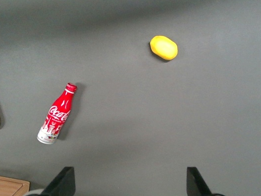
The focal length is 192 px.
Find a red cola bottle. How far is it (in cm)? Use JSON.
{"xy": [57, 113], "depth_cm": 53.8}
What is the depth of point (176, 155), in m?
0.63
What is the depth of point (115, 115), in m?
0.59
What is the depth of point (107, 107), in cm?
58.7
